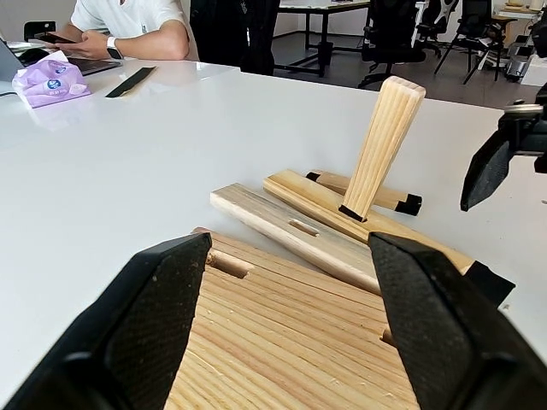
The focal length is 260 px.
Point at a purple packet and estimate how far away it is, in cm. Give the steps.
Pixel: (38, 85)
Edge pixels: (22, 98), (79, 69)
Apparent size = √((79 - 22)² + (98 - 69)²) = 64 px
Actual size ≈ 12.4 cm
Distance = focal length × actual size / apparent size = 260 × 12.4 / 64 = 50.4 cm
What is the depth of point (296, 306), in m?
0.17
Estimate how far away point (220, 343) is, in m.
0.15
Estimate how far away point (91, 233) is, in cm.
25.7
